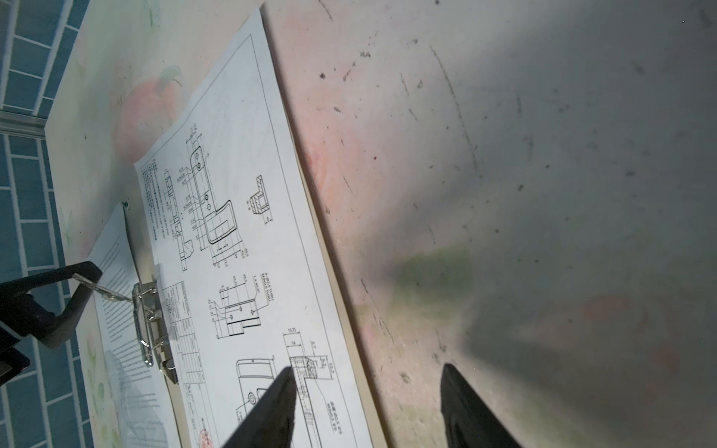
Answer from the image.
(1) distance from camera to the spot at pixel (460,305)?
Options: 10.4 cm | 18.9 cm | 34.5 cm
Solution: 10.4 cm
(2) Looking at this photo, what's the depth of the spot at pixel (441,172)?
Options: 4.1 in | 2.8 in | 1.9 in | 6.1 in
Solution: 4.1 in
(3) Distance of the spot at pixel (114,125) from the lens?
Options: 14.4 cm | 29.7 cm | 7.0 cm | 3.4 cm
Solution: 29.7 cm
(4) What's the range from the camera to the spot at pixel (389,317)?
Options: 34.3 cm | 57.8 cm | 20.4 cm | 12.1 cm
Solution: 12.1 cm
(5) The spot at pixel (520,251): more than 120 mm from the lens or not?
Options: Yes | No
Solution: No
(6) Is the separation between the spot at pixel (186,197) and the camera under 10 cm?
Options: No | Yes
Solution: No
